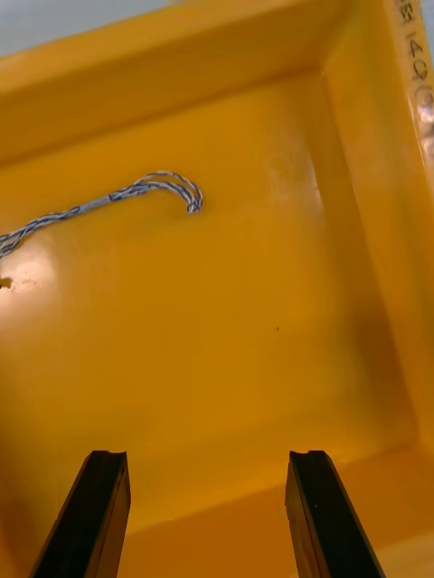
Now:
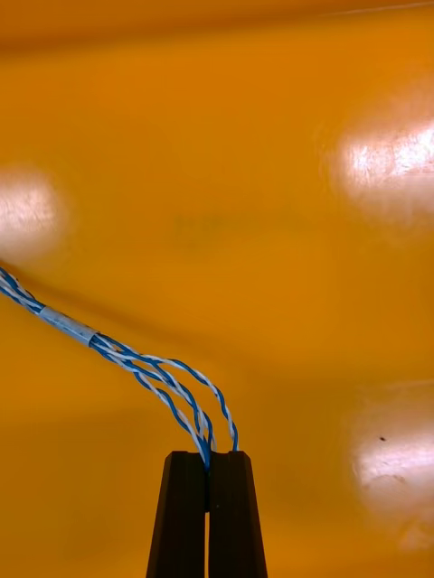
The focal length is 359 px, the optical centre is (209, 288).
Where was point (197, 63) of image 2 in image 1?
[128, 144]
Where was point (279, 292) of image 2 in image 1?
[197, 254]
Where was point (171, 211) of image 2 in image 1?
[129, 222]
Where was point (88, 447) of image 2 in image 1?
[106, 370]
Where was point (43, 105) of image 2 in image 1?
[52, 179]
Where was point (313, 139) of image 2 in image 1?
[196, 169]
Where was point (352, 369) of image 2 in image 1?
[250, 292]
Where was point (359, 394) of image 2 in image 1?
[259, 306]
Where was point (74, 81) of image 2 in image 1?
[66, 165]
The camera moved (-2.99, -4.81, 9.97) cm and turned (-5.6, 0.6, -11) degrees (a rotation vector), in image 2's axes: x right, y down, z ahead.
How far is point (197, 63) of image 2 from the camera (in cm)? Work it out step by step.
Match in image 1: (128, 144)
Lens distortion: small
Corrected for the turn = (128, 144) rotated by (5.6, -0.6, 11) degrees = (154, 87)
Parallax in x = 154 - 197 = -43 px
Pixels from centre = 154 - 209 = -55 px
Depth = (focal length * move right - pixels from centre * move ahead) / parallax = (359 * (-2.99) - (-55) * 9.97) / (-43) = (-1073.41 - (-548.35)) / (-43) = -525.06 / (-43) = 12.2 cm
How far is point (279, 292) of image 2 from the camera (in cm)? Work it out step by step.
Match in image 1: (197, 254)
Lens distortion: small
Corrected for the turn = (197, 254) rotated by (5.6, -0.6, 11) degrees = (203, 216)
Parallax in x = 203 - 279 = -76 px
Pixels from centre = 203 - 209 = -6 px
Depth = (focal length * move right - pixels from centre * move ahead) / parallax = (359 * (-2.99) - (-6) * 9.97) / (-76) = (-1073.41 - (-59.82)) / (-76) = -1013.59 / (-76) = 13.3 cm
